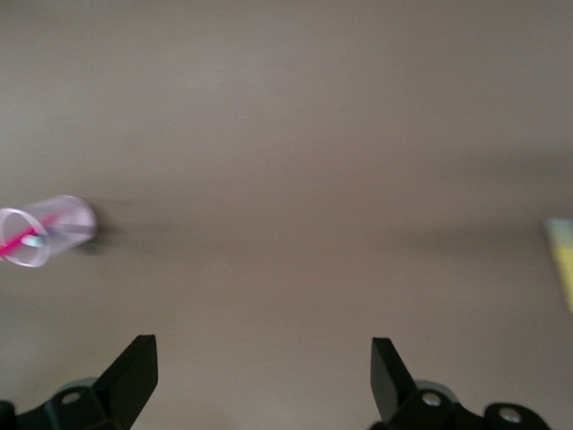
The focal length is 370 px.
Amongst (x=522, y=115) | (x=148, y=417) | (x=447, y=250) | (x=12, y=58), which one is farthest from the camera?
(x=148, y=417)

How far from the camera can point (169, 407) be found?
0.68m

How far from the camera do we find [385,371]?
124 millimetres

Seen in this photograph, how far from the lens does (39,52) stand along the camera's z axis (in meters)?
0.55

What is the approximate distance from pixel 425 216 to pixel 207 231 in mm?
313

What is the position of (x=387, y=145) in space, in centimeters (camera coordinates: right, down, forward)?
(12.7, -8.8, 45.6)

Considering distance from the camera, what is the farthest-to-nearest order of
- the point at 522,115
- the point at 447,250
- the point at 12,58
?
the point at 12,58
the point at 447,250
the point at 522,115

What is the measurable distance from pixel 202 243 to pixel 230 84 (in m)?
0.24

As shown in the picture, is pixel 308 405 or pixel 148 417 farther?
pixel 148 417

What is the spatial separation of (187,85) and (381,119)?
26.6 centimetres

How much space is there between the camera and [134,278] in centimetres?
61.4

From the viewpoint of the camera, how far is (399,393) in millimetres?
113

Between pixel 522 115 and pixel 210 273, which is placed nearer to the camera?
pixel 522 115

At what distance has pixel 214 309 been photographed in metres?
0.59

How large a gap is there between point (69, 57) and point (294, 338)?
1.768 feet

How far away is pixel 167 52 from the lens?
49.4cm

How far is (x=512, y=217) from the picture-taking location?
1.450 feet

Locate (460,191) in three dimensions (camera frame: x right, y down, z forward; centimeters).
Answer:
(21.7, -2.9, 44.9)

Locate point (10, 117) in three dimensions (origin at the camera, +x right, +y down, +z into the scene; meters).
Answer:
(-0.446, -0.159, 0.591)

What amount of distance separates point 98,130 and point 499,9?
0.55 meters

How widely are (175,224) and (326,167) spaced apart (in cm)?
25.2

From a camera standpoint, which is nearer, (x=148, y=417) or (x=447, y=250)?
(x=447, y=250)

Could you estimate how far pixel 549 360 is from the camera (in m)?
0.48
